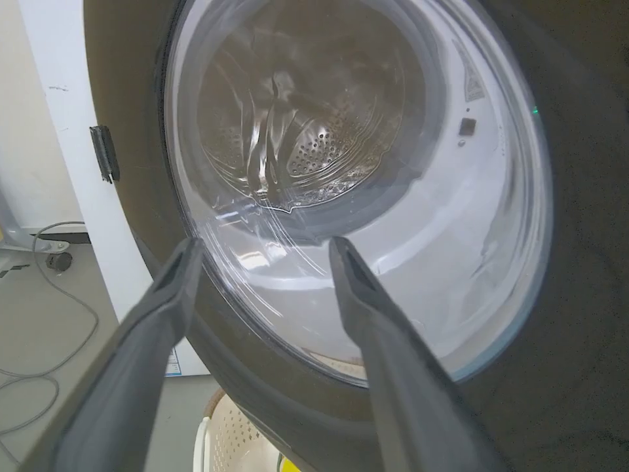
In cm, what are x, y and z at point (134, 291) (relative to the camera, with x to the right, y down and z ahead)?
(-27.6, 8.6, 46.0)

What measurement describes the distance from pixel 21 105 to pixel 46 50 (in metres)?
0.67

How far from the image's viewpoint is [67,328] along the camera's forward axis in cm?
67.8

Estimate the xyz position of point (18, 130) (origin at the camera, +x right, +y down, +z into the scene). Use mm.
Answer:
(-803, -288, 740)

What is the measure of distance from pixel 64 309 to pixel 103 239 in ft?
1.65

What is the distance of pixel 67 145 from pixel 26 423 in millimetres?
528

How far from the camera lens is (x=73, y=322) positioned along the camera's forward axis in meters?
0.69

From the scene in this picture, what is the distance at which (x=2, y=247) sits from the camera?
81.4 cm

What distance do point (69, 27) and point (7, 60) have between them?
0.67 meters

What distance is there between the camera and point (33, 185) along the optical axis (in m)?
0.82

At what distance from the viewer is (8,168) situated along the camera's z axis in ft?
2.58

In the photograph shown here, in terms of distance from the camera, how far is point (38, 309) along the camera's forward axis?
0.72 metres

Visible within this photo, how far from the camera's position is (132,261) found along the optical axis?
0.43 meters

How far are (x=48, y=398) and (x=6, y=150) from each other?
69.2 cm

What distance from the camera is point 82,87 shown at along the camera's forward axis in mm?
302

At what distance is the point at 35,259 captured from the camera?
85.9cm

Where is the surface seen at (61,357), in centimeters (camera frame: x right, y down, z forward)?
(-54.3, 26.4, 61.5)
